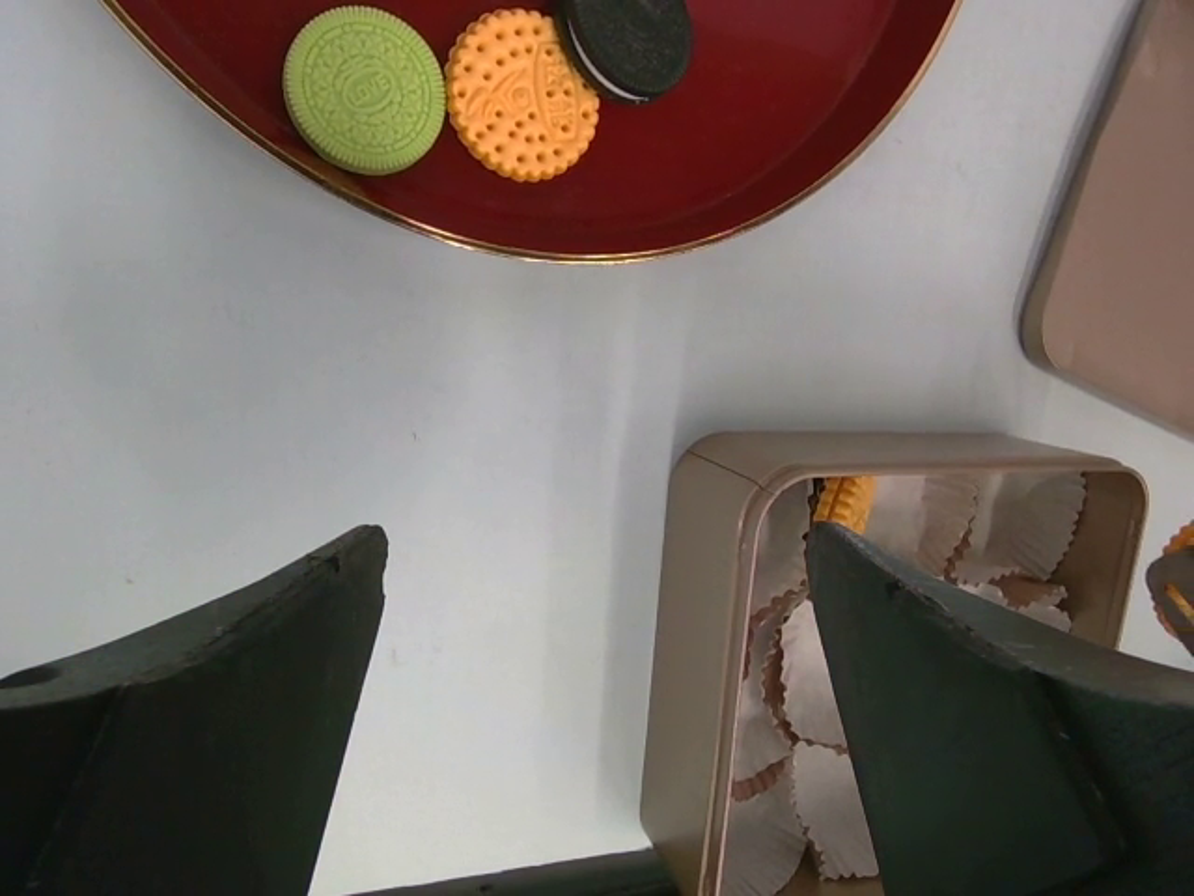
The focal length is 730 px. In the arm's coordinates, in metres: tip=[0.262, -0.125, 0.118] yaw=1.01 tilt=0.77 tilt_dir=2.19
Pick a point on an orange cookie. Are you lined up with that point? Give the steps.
Orange cookie: at (519, 103)
Where the gripper would land if it went straight down: (489, 451)
Offset right in the image ≈ 0.010 m
Offset up in the image ≈ 0.108 m
Image right, in the arm's axes = (cos(yaw), sin(yaw)) = (cos(1.01), sin(1.01)) = (0.532, 0.847)
Image up, in the arm's axes = (-sin(yaw), cos(yaw)) = (-0.847, 0.532)
Move = offset right × image right + offset up × image up = 0.010 × (0.532, 0.847) + 0.108 × (-0.847, 0.532) = (-0.086, 0.066) m
Target = tip + move = (0.262, -0.125) + (-0.086, 0.066) = (0.176, -0.059) m
Length of the move = √((-0.086)² + 0.066²) = 0.108 m
Lined up (within 0.02 m)? 0.108 ≥ 0.02, so no
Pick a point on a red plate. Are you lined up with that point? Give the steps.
Red plate: at (793, 83)
Where the gripper would land if it went straight down: (489, 451)
Offset right in the image ≈ 0.111 m
Offset up in the image ≈ 0.125 m
Image right, in the arm's axes = (cos(yaw), sin(yaw)) = (cos(1.01), sin(1.01)) = (0.532, 0.847)
Image up, in the arm's axes = (-sin(yaw), cos(yaw)) = (-0.847, 0.532)
Move = offset right × image right + offset up × image up = 0.111 × (0.532, 0.847) + 0.125 × (-0.847, 0.532) = (-0.047, 0.161) m
Target = tip + move = (0.262, -0.125) + (-0.047, 0.161) = (0.215, 0.036) m
Length of the move = √((-0.047)² + 0.161²) = 0.168 m
Lined up (within 0.02 m)? 0.168 ≥ 0.02, so no
